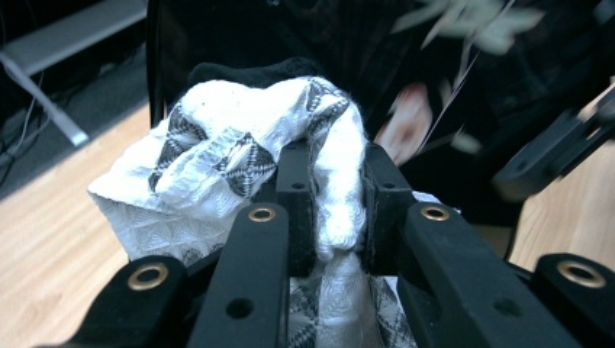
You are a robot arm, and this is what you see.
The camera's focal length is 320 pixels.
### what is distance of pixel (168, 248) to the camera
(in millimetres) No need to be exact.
101

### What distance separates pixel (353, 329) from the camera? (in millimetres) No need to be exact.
79

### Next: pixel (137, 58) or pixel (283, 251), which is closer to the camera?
pixel (283, 251)

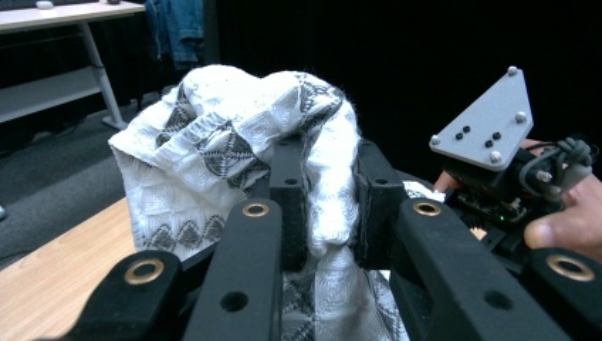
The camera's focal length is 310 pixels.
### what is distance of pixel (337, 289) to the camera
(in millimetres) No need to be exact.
82

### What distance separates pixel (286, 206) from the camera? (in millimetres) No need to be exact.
78

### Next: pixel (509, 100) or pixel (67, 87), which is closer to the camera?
pixel (509, 100)

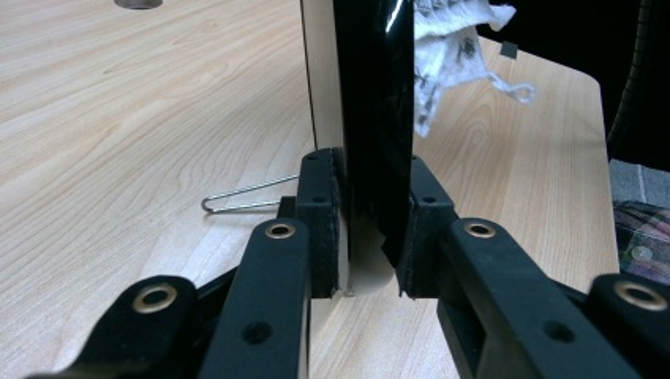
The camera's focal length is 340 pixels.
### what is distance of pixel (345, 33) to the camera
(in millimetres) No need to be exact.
66

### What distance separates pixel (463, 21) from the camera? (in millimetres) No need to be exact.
174

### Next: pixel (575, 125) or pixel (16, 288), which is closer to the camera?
pixel (16, 288)

